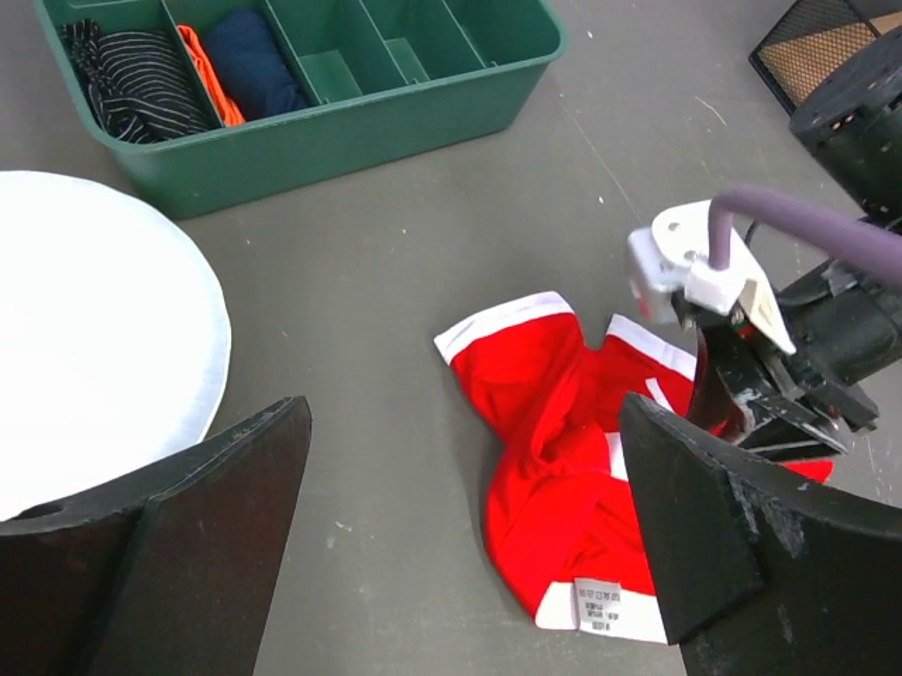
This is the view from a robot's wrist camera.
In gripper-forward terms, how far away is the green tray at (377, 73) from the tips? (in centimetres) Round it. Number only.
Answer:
31
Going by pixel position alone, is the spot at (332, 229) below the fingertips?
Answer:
no
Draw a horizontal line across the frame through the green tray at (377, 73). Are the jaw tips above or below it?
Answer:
below
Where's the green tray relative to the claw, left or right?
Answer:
left
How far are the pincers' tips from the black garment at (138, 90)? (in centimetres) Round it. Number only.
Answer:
29
